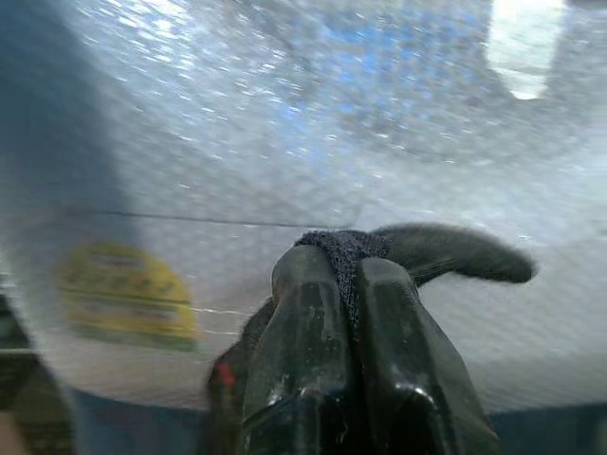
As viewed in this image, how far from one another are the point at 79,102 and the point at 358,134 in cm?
12.7

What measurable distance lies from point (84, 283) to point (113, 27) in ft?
0.444

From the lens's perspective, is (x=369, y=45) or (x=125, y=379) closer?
(x=369, y=45)

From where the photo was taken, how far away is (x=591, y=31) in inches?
6.89

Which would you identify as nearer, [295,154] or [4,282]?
[295,154]

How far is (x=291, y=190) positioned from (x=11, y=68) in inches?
5.14

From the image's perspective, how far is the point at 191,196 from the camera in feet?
0.632

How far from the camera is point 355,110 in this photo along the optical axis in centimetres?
18.2

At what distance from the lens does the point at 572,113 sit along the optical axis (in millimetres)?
192

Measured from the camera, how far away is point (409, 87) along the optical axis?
17.9cm

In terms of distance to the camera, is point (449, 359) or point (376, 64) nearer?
point (449, 359)

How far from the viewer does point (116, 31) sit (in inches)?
6.38

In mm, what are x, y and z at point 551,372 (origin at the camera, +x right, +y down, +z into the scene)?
(177, 104, 280)

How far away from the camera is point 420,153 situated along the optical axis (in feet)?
0.624

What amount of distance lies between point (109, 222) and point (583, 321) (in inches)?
11.79

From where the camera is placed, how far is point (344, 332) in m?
0.066

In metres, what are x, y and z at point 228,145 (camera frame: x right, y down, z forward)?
(-0.038, -0.040, 0.184)

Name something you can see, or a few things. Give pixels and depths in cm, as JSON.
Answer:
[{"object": "yellow label", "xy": [123, 289], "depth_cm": 21.8}]
